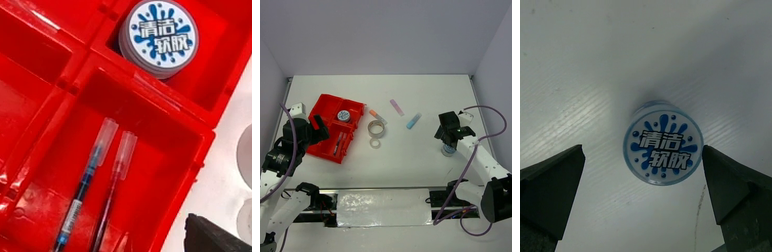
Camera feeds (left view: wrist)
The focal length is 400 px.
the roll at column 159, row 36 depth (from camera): 323 mm.
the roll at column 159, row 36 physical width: 62 mm.
